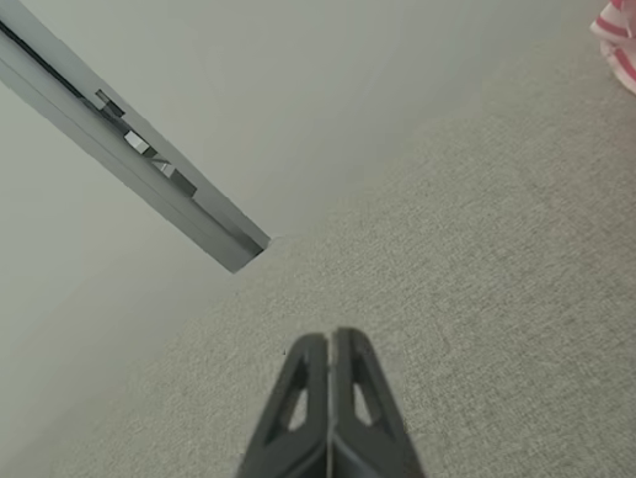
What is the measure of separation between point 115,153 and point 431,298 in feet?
1.765

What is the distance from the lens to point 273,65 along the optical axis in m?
0.673

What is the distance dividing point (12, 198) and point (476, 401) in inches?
26.04

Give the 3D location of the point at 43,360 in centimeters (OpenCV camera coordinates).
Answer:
(-38.4, 17.0, 83.7)

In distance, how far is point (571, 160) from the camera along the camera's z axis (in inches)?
10.67

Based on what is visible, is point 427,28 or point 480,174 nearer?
point 480,174

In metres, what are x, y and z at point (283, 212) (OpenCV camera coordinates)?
(-0.044, -0.032, 0.767)

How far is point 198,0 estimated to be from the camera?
0.634m

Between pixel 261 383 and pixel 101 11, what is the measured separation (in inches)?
18.92

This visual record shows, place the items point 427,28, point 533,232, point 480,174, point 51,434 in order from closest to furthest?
1. point 533,232
2. point 480,174
3. point 51,434
4. point 427,28

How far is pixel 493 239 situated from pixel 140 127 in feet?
1.732

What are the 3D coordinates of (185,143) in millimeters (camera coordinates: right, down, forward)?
(-154, -109, 712)

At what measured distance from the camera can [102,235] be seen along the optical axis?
2.467 ft

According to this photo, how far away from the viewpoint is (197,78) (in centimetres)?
67.4

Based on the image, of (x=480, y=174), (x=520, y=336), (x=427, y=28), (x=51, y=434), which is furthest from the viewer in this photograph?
(x=427, y=28)

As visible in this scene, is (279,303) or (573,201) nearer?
(573,201)

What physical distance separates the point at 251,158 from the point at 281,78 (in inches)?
3.97

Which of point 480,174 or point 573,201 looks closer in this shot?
point 573,201

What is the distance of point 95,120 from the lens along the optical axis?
68.8cm

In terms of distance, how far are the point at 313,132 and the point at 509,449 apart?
0.562 m

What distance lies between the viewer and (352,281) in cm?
32.3

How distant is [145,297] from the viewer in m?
0.800

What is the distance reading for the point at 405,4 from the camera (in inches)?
25.48
